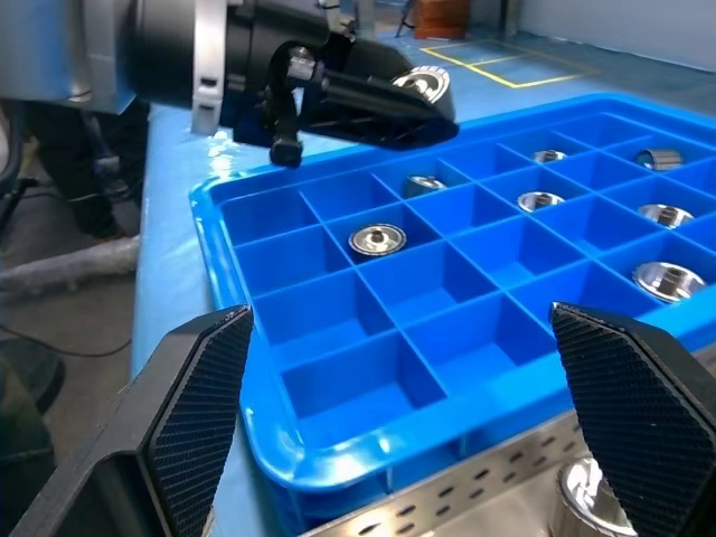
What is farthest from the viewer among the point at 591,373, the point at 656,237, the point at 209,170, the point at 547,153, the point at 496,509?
the point at 209,170

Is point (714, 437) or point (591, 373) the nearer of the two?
point (714, 437)

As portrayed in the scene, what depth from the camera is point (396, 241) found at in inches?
10.46

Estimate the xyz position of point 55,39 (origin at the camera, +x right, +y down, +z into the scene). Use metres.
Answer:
(-0.102, -0.079, 0.152)

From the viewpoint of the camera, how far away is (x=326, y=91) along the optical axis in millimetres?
173

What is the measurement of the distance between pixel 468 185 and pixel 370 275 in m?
0.106

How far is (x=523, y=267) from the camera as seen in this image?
0.273 metres

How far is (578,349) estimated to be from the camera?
0.306 feet

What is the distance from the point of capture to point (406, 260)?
24.3cm

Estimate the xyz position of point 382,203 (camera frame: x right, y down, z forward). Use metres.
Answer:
(0.022, -0.046, 0.306)

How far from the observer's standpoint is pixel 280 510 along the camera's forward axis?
0.140 metres

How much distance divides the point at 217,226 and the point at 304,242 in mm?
52

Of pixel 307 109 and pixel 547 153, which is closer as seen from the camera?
pixel 307 109

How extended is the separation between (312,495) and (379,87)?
0.152 m

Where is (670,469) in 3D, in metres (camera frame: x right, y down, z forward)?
(0.048, 0.030, 0.066)

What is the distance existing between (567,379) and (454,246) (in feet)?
0.493

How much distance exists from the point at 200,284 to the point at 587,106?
1.098 feet

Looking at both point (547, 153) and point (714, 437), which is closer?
point (714, 437)

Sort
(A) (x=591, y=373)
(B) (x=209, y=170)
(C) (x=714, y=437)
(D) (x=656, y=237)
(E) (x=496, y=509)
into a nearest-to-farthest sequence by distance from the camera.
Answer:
(C) (x=714, y=437)
(A) (x=591, y=373)
(E) (x=496, y=509)
(D) (x=656, y=237)
(B) (x=209, y=170)

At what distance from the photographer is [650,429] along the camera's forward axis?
0.070 meters

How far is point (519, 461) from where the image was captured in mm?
163

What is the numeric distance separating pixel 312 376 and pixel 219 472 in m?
0.107

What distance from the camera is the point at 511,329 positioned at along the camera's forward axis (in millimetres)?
213
